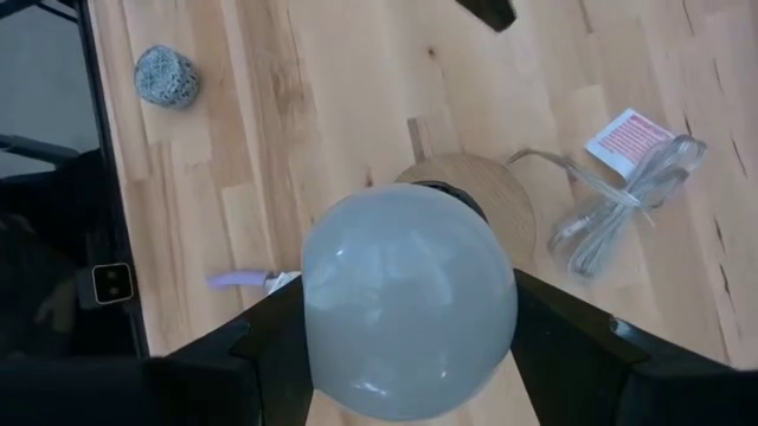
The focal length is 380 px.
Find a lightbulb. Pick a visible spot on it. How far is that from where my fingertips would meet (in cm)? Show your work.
Where the fingertips would meet: at (418, 279), depth ≈ 10.9 cm
Lightbulb: at (408, 301), depth ≈ 7.8 cm
Forward = object depth - fingertip depth = 7.8 - 10.9 = -3.1 cm
Right of the fingertips ≈ -0.5 cm
Down from the fingertips ≈ -0.1 cm
Straight-line distance = √(forward² + right² + down²) = √((-3.1)² + (-0.5)² + (-0.1)²) = 3.1 cm
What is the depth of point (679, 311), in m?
0.319
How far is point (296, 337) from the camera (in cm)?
7.3
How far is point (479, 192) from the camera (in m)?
0.334
